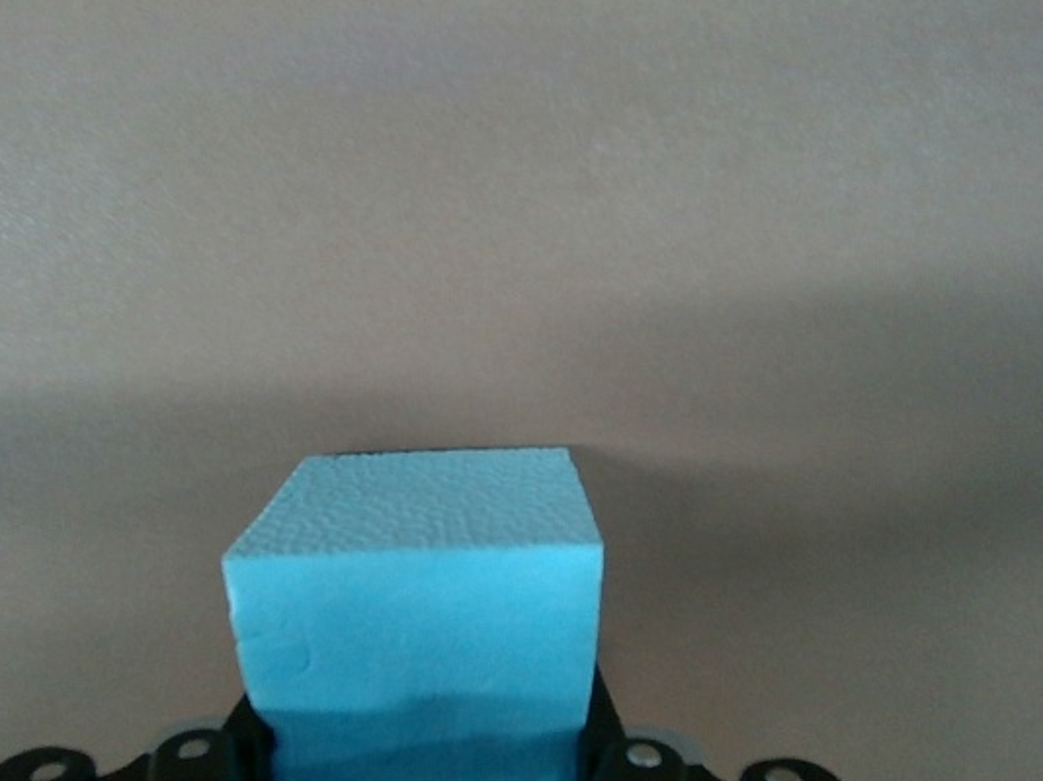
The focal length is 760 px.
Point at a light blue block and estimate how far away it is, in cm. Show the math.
Pixel: (413, 592)
Edge pixels: (243, 670), (595, 660)
Span in the image = sqrt((595 - 243)^2 + (670 - 660)^2) = 352 px
Physical span: about 5.7 cm
Depth = focal length * physical span / span in the image = 760 * 5.7 / 352 = 12.3 cm
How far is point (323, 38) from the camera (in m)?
0.157
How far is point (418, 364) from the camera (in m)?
0.171
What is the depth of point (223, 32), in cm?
15.7
